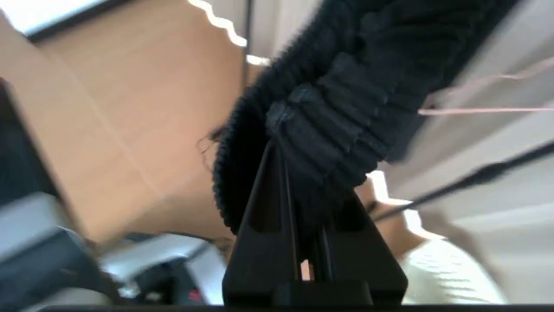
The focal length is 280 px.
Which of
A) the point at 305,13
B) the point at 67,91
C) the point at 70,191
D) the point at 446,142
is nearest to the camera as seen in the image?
the point at 446,142

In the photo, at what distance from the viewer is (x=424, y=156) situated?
1037mm

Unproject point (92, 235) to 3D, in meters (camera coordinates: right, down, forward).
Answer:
(-0.783, 0.339, 1.196)

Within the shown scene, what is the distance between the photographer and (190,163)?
4.471 feet

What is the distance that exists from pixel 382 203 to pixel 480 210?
43.8 centimetres

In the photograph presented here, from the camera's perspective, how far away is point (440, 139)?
37.29 inches

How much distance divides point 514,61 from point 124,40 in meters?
1.767

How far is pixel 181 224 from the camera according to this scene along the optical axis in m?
1.252

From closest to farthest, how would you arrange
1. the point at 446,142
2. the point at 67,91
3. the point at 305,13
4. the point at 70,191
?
the point at 446,142 → the point at 305,13 → the point at 70,191 → the point at 67,91

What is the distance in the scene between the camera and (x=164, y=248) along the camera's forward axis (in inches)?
37.84

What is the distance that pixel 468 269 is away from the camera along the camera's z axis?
1012 mm

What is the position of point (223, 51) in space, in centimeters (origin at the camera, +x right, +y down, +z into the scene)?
(-30.3, -60.5, 164.5)

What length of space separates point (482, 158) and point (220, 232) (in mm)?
1009

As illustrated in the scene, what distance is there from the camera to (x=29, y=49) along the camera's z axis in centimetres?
151.0

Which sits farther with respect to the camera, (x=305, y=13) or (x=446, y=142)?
(x=305, y=13)

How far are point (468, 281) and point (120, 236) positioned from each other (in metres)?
1.395

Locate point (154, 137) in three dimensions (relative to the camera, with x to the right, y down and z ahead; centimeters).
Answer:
(-60.0, -9.1, 139.9)

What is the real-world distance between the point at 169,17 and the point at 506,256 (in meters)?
2.028

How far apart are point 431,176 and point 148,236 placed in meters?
1.043

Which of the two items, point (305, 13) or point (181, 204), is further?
point (181, 204)

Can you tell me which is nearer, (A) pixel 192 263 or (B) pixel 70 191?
(A) pixel 192 263

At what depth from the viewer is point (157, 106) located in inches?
57.68

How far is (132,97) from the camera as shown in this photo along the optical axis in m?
1.471
